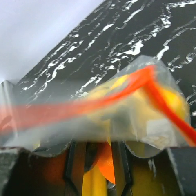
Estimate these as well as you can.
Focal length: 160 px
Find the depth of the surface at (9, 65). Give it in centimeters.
The camera is 51.9 centimeters from the surface at (9, 65).
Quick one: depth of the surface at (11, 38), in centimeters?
I'd estimate 47.4 centimeters.
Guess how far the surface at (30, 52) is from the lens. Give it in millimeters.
Close to 524 millimeters.
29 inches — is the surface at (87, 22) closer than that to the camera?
Yes
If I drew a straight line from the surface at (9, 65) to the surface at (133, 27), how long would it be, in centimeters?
They're about 40.5 centimeters apart.
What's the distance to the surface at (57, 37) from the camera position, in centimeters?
The surface at (57, 37) sits about 50.7 centimeters away.
